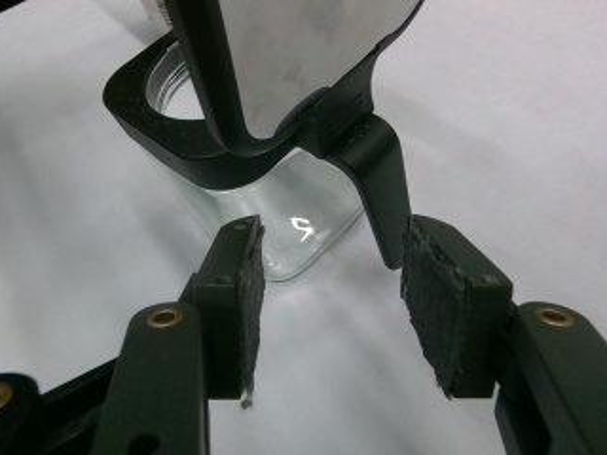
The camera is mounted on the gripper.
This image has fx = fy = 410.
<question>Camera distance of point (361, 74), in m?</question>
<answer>The camera is 0.104 metres from point (361, 74).</answer>
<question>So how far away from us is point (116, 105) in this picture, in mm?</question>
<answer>I'd estimate 133 millimetres.</answer>
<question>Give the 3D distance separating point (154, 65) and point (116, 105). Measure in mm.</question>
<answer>Estimated: 23 millimetres.</answer>
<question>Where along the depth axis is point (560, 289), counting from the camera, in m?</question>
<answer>Somewhere near 0.151 metres.</answer>
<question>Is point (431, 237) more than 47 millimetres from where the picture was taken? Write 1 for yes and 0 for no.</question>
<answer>1</answer>
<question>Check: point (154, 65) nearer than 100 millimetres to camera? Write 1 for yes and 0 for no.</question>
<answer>0</answer>
